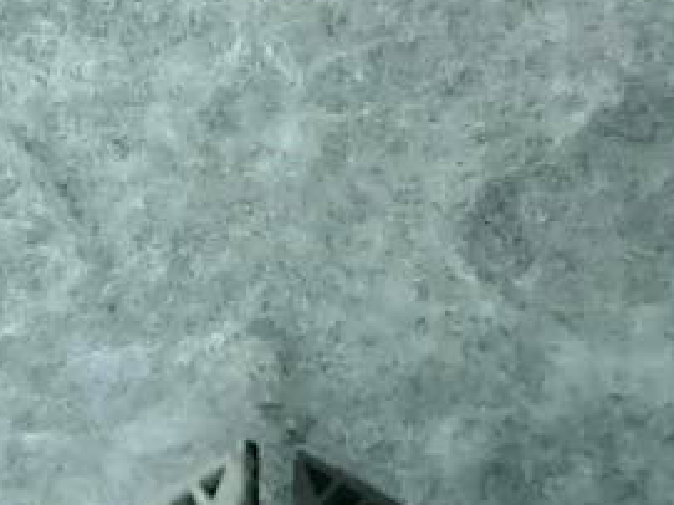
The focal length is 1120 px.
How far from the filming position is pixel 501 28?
16.5cm

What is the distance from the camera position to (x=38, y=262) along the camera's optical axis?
159mm

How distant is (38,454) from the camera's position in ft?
0.495

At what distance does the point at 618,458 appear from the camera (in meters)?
0.144

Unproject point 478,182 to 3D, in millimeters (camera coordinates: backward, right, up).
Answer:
(-157, 20, 10)

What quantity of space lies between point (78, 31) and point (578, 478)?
0.096 m

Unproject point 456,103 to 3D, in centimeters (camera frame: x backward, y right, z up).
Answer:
(-16.2, 1.7, 2.1)

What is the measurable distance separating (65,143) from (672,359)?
0.090 m

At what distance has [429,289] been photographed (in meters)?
0.153

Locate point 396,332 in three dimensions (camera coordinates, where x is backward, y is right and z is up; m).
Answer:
(-0.152, 0.008, -0.011)

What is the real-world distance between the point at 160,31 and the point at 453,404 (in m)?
0.070

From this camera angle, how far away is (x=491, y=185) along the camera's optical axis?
0.157m

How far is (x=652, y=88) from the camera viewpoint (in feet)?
0.525

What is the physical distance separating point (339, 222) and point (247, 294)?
1.6 centimetres

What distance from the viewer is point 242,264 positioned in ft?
0.513

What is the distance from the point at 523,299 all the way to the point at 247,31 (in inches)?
2.23

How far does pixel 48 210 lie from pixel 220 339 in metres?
0.031

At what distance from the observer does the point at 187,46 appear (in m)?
0.168
